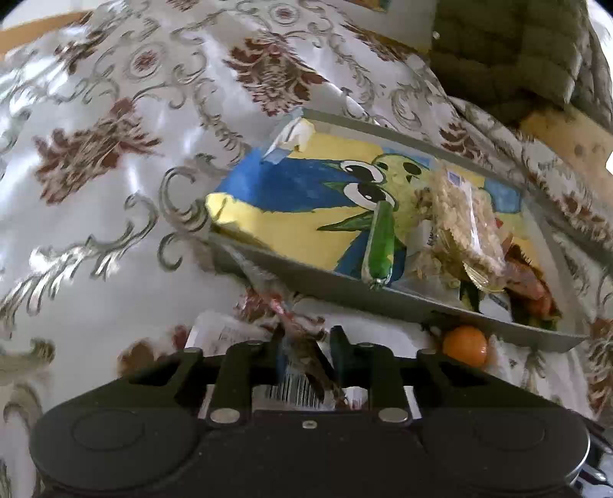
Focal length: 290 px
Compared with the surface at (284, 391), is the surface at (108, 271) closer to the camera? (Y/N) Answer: N
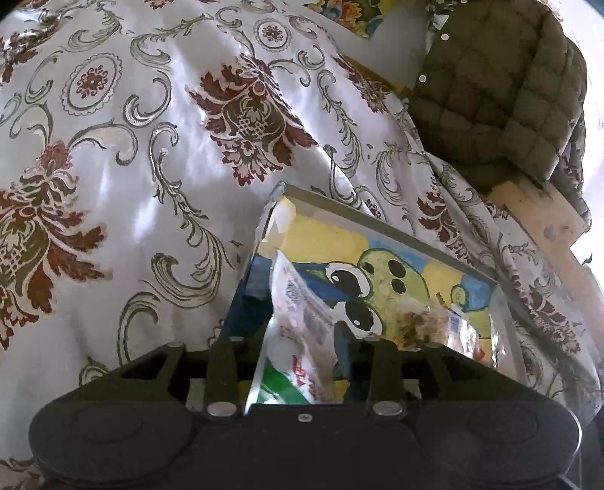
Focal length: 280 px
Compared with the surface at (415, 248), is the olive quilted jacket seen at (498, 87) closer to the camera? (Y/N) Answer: N
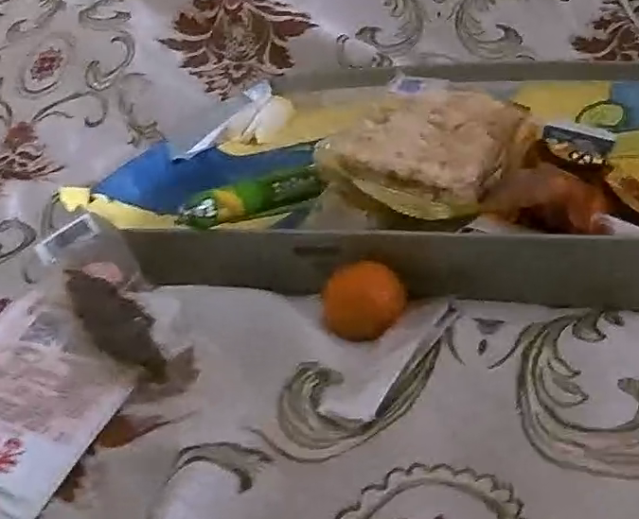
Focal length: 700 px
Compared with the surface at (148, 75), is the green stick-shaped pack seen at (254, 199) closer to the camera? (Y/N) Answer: Y
